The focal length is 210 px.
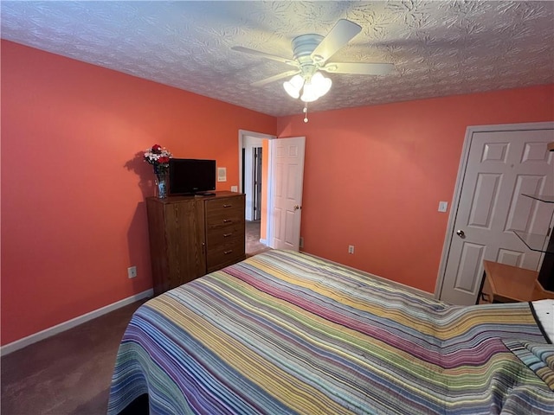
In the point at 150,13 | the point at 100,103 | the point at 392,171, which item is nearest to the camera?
the point at 150,13

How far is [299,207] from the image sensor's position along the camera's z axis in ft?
11.8

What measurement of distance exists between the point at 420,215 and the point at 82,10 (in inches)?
135

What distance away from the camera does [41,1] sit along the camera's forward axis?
3.73 feet

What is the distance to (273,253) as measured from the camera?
207cm

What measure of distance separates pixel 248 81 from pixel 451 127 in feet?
7.43

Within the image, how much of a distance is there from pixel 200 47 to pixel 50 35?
100cm

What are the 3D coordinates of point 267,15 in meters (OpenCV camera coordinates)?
(-0.05, -1.05, 1.17)

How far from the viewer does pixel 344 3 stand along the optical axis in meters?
1.09

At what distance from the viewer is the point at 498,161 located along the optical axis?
220 centimetres

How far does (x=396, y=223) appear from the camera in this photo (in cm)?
283

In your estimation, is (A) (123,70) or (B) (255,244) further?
(B) (255,244)

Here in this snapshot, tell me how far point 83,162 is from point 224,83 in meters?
1.53

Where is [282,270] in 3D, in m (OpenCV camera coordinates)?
(0.05, 0.51, 1.74)

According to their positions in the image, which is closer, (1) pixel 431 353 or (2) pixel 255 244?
(1) pixel 431 353

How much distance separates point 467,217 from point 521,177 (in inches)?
22.5

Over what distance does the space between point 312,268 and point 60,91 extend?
8.36 ft

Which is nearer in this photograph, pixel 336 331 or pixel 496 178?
pixel 336 331

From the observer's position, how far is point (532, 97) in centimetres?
200

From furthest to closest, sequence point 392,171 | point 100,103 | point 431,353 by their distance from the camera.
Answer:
1. point 392,171
2. point 100,103
3. point 431,353

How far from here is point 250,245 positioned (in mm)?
4188

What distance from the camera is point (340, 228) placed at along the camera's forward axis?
3309 mm

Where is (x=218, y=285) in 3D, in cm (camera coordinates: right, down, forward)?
(-41, 54, 149)
